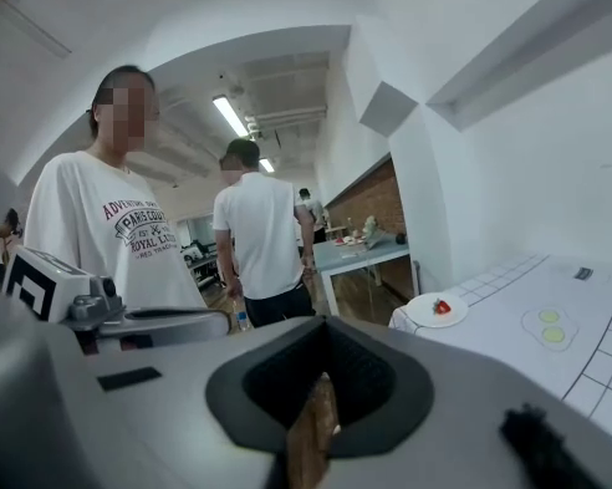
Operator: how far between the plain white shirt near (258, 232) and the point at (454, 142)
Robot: 104 centimetres
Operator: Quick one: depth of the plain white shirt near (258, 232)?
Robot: 94 centimetres
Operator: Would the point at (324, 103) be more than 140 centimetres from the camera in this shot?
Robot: Yes
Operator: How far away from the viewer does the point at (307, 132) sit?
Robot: 349 centimetres
